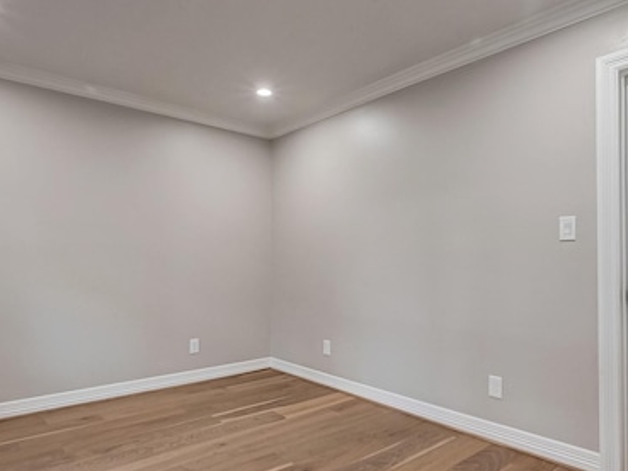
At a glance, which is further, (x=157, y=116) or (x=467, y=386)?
(x=157, y=116)

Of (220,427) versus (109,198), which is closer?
(220,427)

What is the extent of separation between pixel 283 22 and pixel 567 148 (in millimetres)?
1682

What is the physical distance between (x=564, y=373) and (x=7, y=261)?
354 cm

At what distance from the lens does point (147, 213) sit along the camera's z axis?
367cm

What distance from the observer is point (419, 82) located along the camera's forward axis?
315 centimetres

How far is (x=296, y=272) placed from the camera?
163 inches

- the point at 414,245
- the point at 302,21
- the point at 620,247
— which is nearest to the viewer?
the point at 620,247

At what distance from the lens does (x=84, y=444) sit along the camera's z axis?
251cm

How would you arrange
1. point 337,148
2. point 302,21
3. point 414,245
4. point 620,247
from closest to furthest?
1. point 620,247
2. point 302,21
3. point 414,245
4. point 337,148

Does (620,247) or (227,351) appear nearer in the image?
(620,247)

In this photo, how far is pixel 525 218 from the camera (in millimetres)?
2532

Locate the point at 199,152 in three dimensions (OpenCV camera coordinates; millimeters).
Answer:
(-1021, -730, 4025)

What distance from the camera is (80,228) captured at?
3332 mm

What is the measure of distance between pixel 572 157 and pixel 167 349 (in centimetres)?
323

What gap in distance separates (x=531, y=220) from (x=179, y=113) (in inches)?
113

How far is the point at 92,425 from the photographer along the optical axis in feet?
9.22

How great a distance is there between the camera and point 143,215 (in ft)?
12.0

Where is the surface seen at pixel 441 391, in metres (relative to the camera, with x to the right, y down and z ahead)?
(0.84, 1.04, 2.89)

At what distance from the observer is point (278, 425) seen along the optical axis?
2.82 metres

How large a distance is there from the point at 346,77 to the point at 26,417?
10.7 ft

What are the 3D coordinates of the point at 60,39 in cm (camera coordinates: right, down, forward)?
(-151, -115, 272)

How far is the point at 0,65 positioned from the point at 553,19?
3.39m
